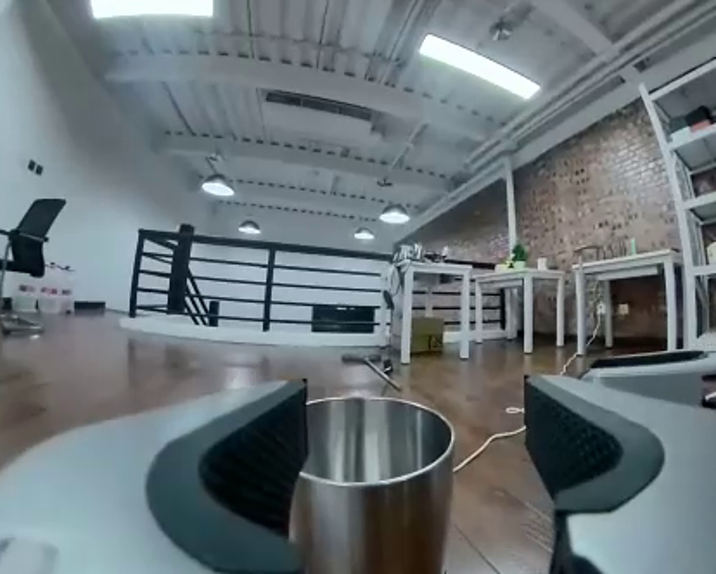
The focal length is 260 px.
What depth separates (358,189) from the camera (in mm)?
5972

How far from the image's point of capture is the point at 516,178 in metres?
3.027

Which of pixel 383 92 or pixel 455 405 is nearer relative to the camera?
pixel 455 405

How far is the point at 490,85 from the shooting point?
2.294 m

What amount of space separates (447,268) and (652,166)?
2160mm

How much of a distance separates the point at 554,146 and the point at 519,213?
1018mm

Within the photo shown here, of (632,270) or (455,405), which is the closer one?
(455,405)

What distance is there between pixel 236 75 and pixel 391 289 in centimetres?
291.1

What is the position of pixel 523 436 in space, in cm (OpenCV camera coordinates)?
(52.6, 53.0, 71.8)

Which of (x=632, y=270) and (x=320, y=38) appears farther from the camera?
(x=320, y=38)

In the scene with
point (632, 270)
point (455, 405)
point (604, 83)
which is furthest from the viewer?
point (604, 83)

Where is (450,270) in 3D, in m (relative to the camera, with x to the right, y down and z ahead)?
(0.721, -0.123, 1.955)

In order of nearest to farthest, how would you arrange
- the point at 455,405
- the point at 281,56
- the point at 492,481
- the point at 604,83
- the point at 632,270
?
the point at 492,481
the point at 455,405
the point at 632,270
the point at 604,83
the point at 281,56

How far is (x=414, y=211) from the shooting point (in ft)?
21.127

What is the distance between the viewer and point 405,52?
83.34 inches

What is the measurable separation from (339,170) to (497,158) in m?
2.740

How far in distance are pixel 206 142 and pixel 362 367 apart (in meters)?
4.656

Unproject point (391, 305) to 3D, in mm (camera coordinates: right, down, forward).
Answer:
(273, 152, 2147)

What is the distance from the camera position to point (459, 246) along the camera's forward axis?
4543 mm

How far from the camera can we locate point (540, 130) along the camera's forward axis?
250.0cm

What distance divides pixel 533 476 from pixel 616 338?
231.5cm

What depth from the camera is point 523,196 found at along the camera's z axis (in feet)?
9.573

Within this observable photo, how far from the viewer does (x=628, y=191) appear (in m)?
1.491
